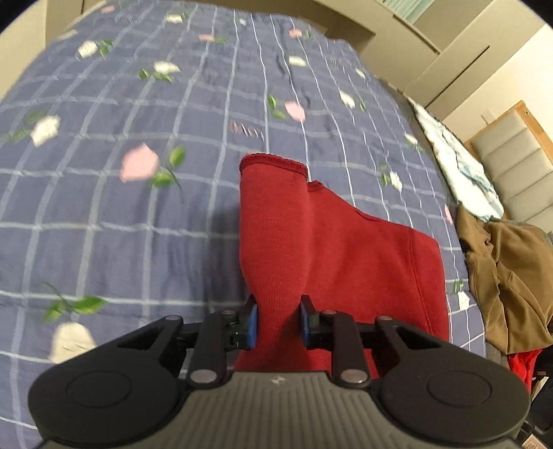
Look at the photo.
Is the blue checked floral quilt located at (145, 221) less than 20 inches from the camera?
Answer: yes
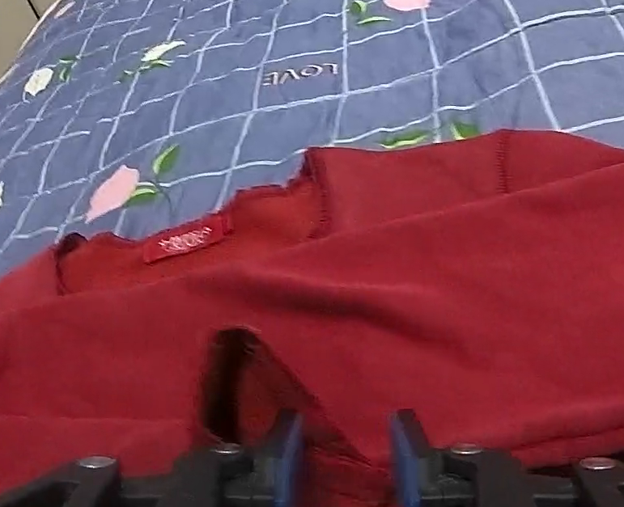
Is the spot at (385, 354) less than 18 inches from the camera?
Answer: yes
